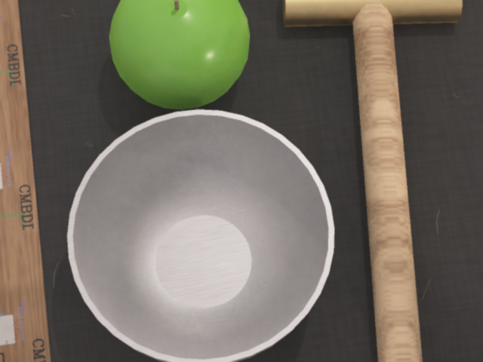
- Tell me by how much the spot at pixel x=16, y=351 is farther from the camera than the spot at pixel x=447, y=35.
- 71.4 centimetres.
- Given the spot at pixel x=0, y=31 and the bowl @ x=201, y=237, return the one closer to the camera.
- The bowl @ x=201, y=237.
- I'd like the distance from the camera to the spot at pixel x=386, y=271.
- 63.3 centimetres.
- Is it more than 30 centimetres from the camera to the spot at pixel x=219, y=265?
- Yep.
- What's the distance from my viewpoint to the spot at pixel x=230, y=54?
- 64.0 centimetres.
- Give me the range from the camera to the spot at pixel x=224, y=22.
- 63.5 centimetres.
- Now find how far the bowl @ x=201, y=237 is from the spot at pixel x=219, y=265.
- 2.1 centimetres.
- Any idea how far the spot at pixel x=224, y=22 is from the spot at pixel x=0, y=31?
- 100.8 centimetres.
